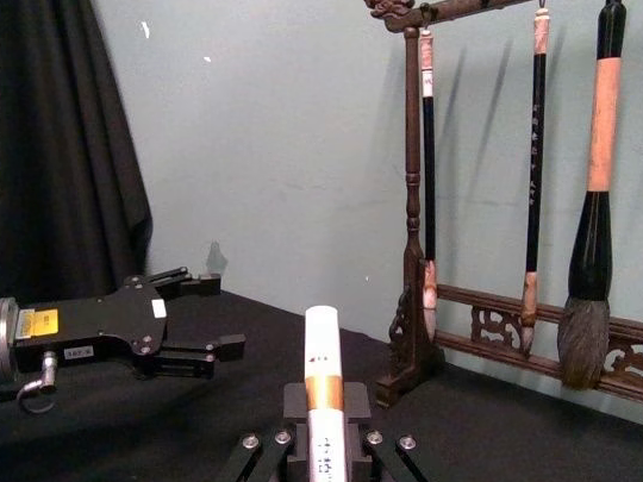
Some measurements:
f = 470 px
From where the picture was taken, the marker at 323,380 is about 0.156 meters away.
The Euclidean distance from the point at 461,229 to the marker at 323,380 measures 0.342 meters.
In this image, the depth of the point at 329,352 is roughly 0.163 meters.
Comparing the point at 587,230 and the point at 461,229, the more distant object is the point at 461,229.
In this photo, of the point at 464,199 and the point at 56,119, the one closer to the camera is the point at 464,199.
The segment joining the point at 509,385 and the point at 329,352 has a length of 0.348 meters.
The distance of the point at 436,360 from the point at 56,119 is about 0.791 meters.
